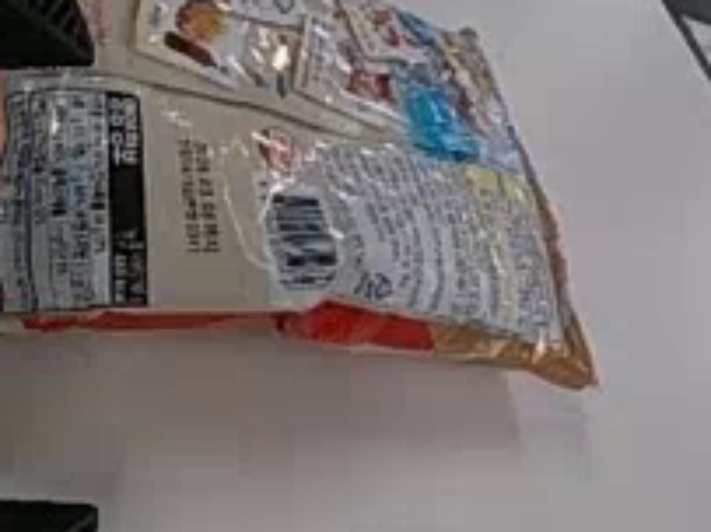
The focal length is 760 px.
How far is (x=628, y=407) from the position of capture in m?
0.305

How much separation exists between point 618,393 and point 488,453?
0.077 m

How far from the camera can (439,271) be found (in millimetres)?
225

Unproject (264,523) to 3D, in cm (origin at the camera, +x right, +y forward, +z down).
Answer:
(-2.6, 21.4, 7.3)

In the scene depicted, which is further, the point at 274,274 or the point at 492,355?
the point at 492,355

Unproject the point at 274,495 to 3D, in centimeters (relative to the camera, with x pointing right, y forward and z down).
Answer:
(-2.3, 22.0, 6.7)

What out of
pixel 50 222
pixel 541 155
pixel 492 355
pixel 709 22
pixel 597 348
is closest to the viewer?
pixel 50 222

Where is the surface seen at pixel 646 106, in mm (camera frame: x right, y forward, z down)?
(176, 456, -96)

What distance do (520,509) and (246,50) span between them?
17.4 centimetres

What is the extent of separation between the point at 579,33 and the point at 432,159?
268 mm

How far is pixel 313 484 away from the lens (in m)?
0.227

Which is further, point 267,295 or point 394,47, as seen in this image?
point 394,47

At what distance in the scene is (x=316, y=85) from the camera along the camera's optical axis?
241 millimetres

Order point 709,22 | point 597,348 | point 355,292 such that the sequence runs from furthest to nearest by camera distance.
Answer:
point 709,22 → point 597,348 → point 355,292

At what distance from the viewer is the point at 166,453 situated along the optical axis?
212mm

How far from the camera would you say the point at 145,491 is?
204 millimetres

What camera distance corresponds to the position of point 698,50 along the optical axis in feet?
8.200

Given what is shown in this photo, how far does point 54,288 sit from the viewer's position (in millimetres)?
177

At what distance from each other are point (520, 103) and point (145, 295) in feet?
0.887

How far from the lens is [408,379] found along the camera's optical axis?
0.866ft

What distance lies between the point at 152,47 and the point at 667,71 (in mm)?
388

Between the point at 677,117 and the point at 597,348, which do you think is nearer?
the point at 597,348

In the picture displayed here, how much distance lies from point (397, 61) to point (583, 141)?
166mm
